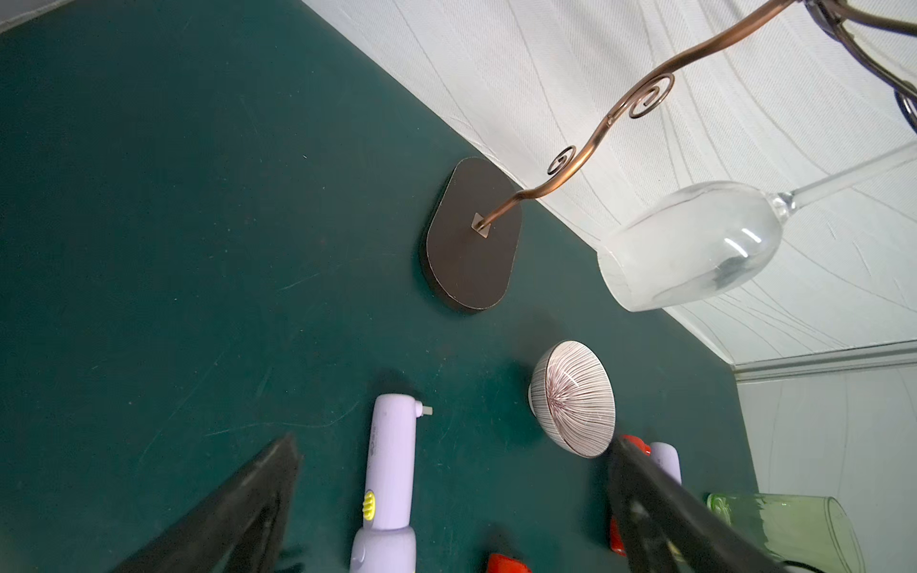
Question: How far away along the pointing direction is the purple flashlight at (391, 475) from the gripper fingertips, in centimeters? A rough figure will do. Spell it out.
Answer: Nine centimetres

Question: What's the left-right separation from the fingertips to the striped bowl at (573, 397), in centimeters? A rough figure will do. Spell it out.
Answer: Fifteen centimetres to the right

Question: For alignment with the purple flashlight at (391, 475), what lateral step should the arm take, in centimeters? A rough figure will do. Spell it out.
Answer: Five centimetres to the left

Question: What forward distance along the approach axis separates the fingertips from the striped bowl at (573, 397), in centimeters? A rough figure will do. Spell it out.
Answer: Twenty-two centimetres

